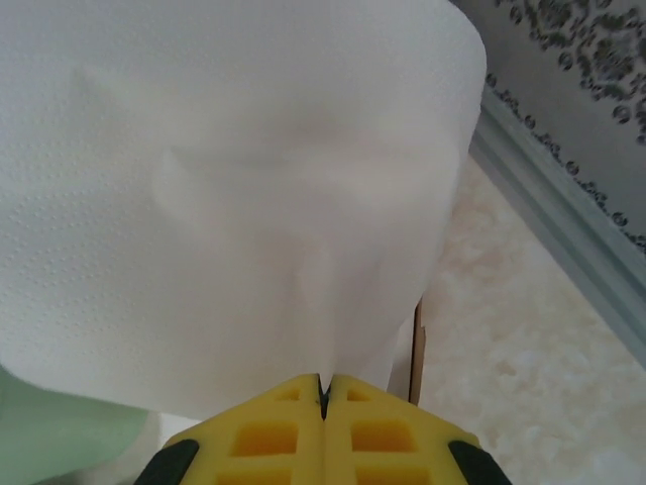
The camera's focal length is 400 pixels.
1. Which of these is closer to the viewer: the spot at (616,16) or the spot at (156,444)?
spot at (616,16)
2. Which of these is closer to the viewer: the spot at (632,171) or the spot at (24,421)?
spot at (24,421)
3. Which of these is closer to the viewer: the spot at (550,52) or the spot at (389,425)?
spot at (389,425)
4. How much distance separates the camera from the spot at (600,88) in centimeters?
28.9
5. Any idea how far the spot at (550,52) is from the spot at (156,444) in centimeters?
43.9
